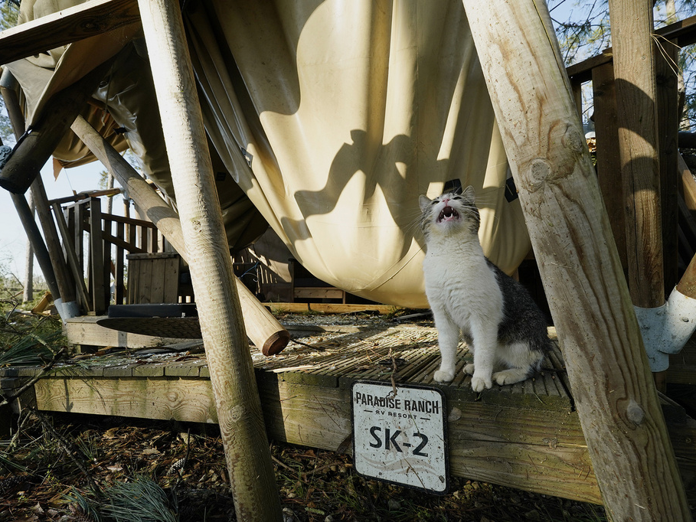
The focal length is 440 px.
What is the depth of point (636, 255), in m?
1.421
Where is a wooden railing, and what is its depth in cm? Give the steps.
Position in the image: (102, 250)
Edges: (89, 197), (114, 303)
Size in the image = sqrt((114 - 89)^2 + (303 - 197)^2) = 109 px
Actual size ≈ 80.2 cm
Depth = focal length * actual size / size in the image = 440 * 80.2 / 109 = 323.7 cm
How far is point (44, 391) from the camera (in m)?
2.166
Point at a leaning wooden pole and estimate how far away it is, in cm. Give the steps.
Position in the image: (174, 233)
Edges: (76, 121), (282, 349)
Size in the image = sqrt((282 - 76)^2 + (349 - 121)^2) = 307 px
Actual size ≈ 140.2 cm
Depth = focal length * actual size / size in the image = 440 * 140.2 / 307 = 200.9 cm
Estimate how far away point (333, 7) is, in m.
1.732
